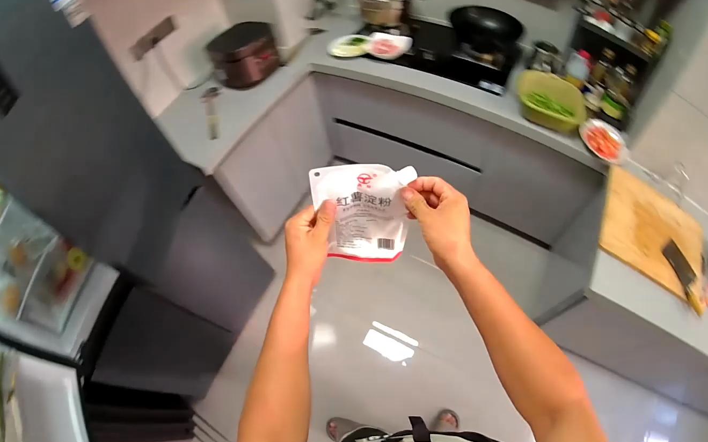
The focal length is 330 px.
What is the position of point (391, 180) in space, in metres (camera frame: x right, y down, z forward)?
(0.050, -0.056, 0.446)

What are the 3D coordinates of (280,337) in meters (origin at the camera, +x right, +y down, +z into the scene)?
(-0.100, 0.152, 0.412)

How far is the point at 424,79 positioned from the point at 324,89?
0.512 m

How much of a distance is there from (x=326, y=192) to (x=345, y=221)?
0.226ft

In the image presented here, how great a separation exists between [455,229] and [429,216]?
39 millimetres

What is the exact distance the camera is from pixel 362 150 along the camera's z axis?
181.9 centimetres

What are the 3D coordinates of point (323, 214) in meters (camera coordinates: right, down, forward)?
(-0.044, -0.010, 0.481)

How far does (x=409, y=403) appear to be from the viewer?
139.3 cm

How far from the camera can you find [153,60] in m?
1.157

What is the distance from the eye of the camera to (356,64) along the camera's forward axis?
131.8 centimetres

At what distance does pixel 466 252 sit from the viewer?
1.291ft

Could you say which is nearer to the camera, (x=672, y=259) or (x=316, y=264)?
(x=316, y=264)

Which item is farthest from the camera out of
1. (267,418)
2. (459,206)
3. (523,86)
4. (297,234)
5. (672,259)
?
(523,86)

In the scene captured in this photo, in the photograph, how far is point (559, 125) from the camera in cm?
92.7

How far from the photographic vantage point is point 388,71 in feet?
4.074

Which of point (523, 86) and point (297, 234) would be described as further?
point (523, 86)

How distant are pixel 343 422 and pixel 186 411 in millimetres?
819

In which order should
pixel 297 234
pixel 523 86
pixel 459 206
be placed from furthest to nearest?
1. pixel 523 86
2. pixel 297 234
3. pixel 459 206

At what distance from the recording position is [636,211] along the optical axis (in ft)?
2.422

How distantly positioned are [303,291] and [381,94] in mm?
1127

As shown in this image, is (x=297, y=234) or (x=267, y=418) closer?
(x=267, y=418)

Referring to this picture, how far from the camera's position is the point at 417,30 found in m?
1.295

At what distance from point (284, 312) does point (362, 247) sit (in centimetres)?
17.8
